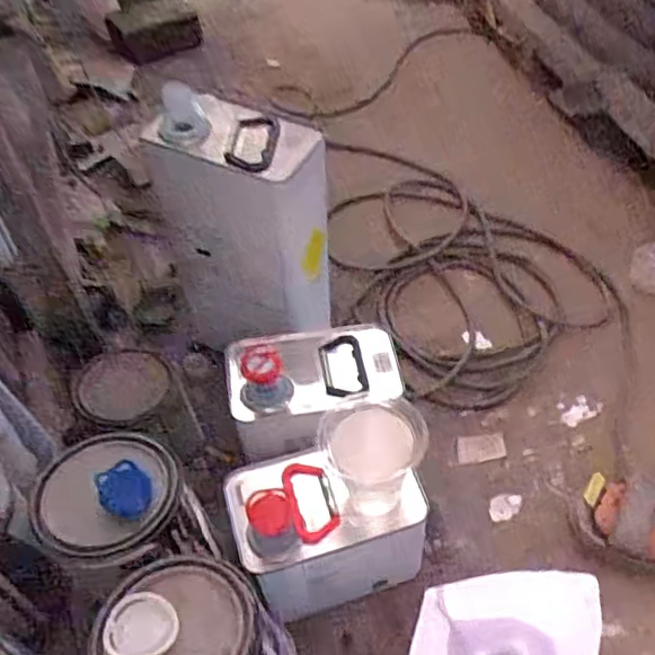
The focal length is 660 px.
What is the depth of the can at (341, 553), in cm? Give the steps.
Edge pixels: (238, 557), (425, 494)
Physical span ~ 19.9 cm
Span in the image = sqrt((425 - 238)**2 + (557 - 494)**2) = 197 px
Distance from the camera = focal length * physical span / span in the image = 660 * 19.9 / 197 = 66.7 cm
